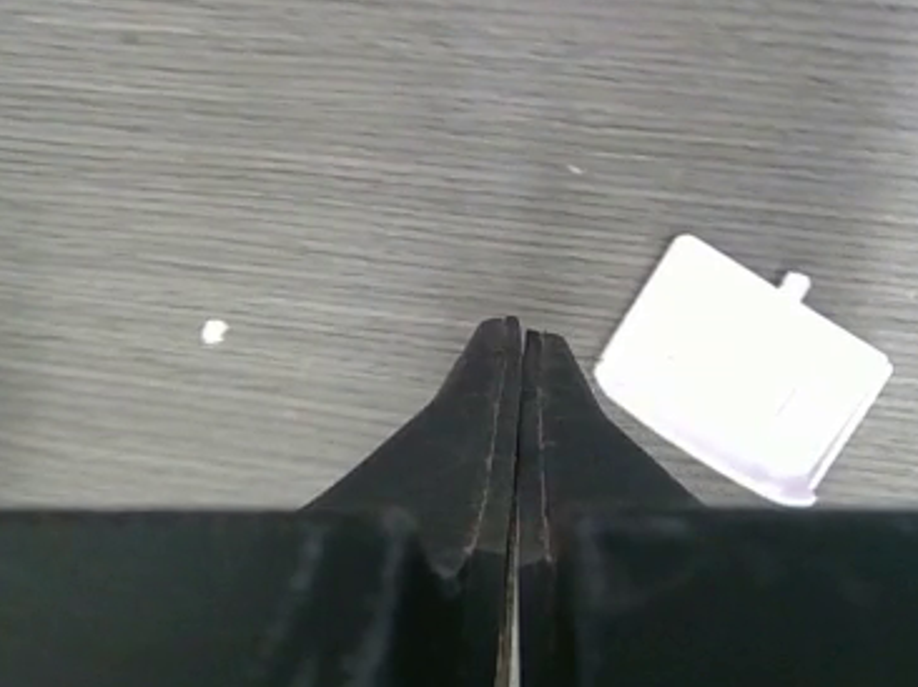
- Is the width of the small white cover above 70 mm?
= No.
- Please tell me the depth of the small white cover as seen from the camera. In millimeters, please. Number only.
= 192
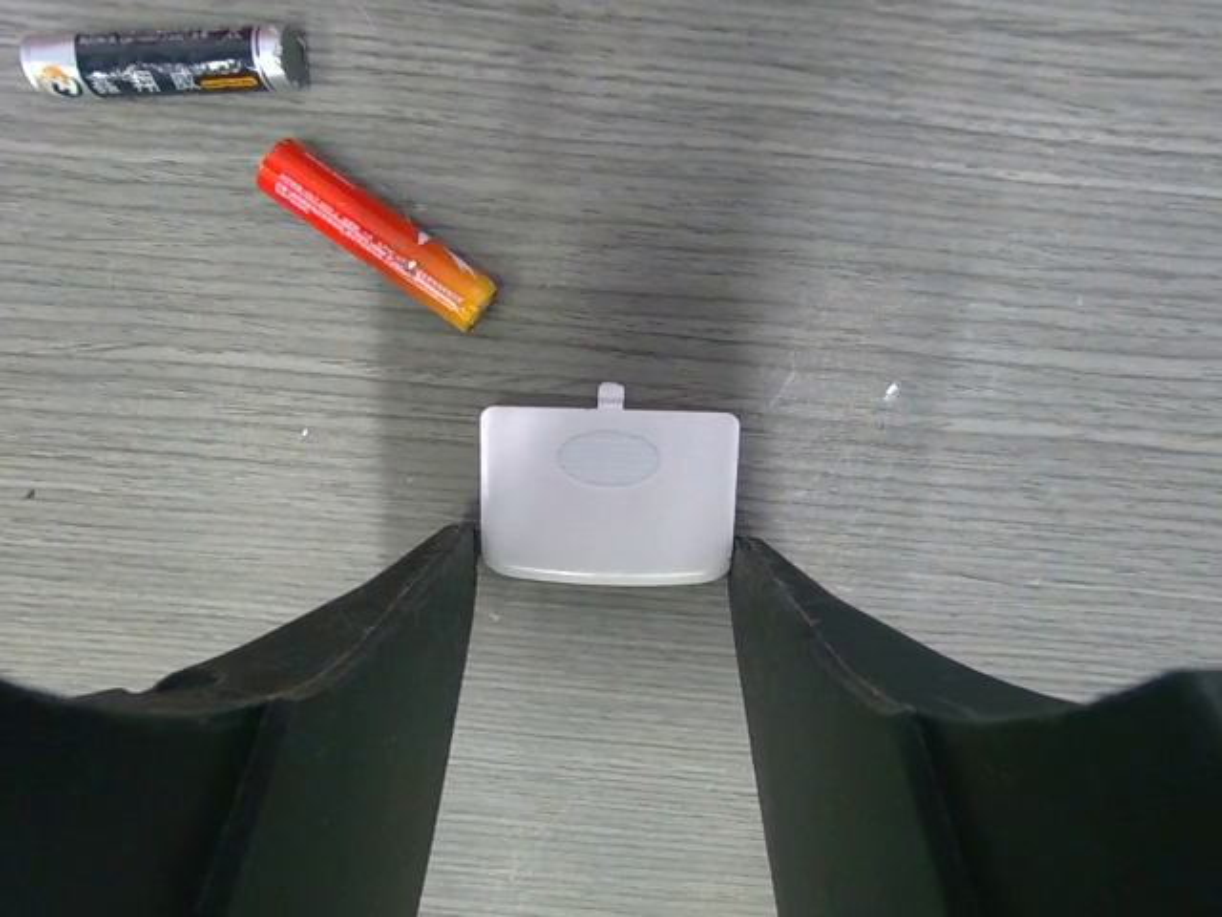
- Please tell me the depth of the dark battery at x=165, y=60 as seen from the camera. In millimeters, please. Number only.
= 117
